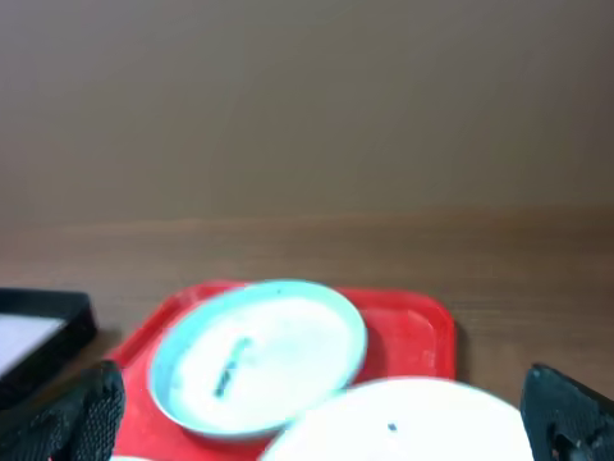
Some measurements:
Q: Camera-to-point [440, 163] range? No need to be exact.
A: 572mm
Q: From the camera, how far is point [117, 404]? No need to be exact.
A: 94mm
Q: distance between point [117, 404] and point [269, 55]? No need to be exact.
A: 535mm
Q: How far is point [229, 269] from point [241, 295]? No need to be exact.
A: 101mm
